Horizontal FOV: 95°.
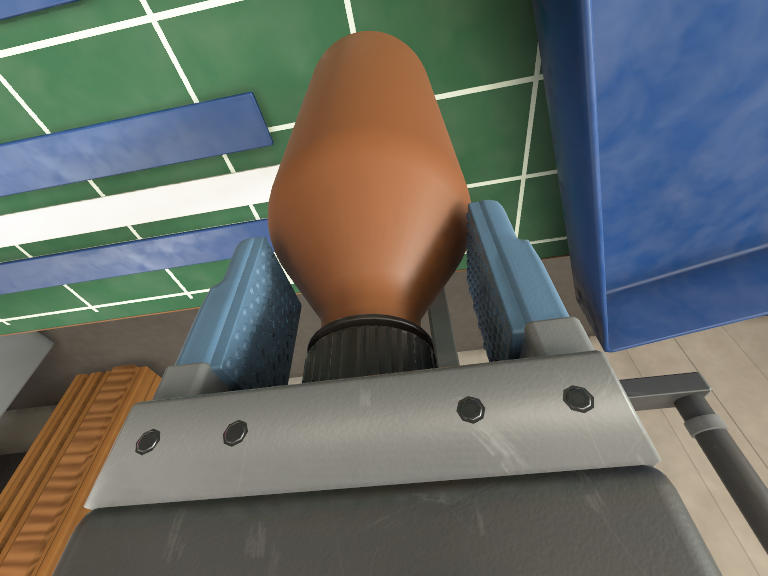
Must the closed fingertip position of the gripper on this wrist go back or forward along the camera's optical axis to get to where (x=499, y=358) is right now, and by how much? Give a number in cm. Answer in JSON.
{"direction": "back", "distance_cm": 3.5}

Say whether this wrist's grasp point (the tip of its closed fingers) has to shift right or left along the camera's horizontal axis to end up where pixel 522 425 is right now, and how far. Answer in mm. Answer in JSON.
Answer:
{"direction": "right", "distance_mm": 26}

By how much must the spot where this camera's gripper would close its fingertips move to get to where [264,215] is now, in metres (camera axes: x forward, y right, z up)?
(0.247, -0.125, 0.068)

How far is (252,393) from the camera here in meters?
0.070

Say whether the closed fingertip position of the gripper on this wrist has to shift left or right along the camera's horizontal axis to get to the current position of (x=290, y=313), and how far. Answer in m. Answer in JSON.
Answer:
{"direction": "left", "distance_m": 0.032}

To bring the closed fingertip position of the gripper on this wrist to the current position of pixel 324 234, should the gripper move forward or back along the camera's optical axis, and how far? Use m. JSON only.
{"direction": "back", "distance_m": 0.026}

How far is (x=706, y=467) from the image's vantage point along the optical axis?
4.631 ft

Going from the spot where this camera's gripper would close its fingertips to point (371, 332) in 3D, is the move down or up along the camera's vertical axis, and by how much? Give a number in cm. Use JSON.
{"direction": "down", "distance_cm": 2.1}

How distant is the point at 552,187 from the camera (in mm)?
362

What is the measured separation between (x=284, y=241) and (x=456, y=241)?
58 mm

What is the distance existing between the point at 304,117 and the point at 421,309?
93mm

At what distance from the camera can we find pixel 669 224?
15.51 inches

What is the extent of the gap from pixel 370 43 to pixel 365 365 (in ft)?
0.594

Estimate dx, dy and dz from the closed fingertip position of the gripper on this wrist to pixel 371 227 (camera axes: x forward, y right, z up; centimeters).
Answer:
(-2.9, 0.0, 0.7)

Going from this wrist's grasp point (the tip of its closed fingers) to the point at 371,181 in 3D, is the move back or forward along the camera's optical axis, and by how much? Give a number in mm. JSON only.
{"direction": "back", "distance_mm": 26}

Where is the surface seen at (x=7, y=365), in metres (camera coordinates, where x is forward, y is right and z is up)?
(1.565, -1.676, -0.345)

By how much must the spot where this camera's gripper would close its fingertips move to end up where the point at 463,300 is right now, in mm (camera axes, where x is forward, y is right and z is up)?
(1513, 376, -69)

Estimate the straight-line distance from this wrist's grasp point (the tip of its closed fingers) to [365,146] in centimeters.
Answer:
4.1

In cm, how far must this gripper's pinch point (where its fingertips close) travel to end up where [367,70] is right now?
8.7

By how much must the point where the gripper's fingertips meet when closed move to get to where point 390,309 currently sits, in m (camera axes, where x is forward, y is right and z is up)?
(-0.037, 0.005, -0.016)
